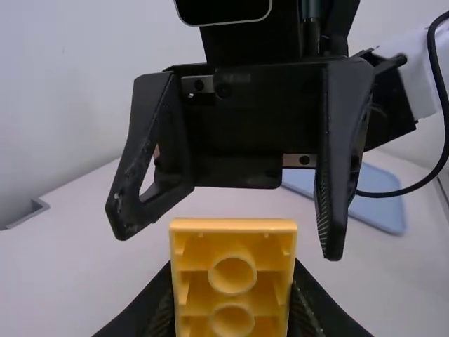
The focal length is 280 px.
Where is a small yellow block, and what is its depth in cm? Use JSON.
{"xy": [233, 265], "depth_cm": 7.2}
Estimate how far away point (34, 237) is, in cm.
36.0
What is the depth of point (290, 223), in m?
0.069
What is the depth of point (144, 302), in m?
0.062
